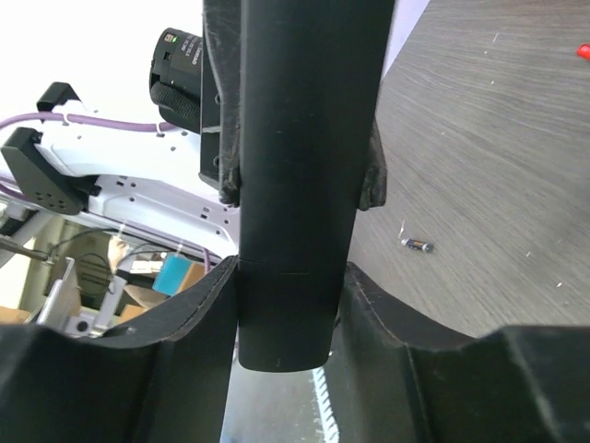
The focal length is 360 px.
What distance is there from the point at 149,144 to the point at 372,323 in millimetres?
292

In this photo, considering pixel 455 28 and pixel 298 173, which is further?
pixel 455 28

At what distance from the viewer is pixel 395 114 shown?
0.564 metres

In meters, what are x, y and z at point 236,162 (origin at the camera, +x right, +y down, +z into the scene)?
(-0.018, -0.017, 0.108)

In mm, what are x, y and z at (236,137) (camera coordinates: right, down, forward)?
(-19, -26, 111)

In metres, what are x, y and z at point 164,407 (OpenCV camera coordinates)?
(-0.024, 0.034, 0.066)

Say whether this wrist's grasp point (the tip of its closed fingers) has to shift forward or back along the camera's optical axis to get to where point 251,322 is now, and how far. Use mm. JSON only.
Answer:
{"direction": "back", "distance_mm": 19}

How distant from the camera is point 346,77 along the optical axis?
0.298 feet

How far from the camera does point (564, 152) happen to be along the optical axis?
283mm

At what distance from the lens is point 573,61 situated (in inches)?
12.06

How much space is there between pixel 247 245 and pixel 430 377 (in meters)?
0.074

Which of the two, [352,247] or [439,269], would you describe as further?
[352,247]

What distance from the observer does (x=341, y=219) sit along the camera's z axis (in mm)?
112

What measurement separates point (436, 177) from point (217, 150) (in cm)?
31.2

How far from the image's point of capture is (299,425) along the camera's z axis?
474mm

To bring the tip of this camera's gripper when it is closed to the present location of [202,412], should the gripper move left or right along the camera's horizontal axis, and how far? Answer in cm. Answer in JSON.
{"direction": "left", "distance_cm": 2.1}

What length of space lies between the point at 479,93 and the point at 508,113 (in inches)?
2.44

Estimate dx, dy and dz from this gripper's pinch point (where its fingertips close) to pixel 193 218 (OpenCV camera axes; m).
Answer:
(-0.123, -0.022, 0.291)

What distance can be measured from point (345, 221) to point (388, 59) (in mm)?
639

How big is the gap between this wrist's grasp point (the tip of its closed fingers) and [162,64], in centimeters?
17.1

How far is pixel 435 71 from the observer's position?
1.648 feet

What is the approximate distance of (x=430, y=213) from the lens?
1.312 feet

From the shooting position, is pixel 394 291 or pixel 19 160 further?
pixel 394 291

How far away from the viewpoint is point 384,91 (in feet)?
2.062

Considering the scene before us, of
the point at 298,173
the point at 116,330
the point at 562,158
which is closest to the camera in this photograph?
the point at 116,330

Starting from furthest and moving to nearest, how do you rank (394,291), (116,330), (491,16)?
(491,16) > (394,291) > (116,330)

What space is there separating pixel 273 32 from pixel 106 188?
38.0cm
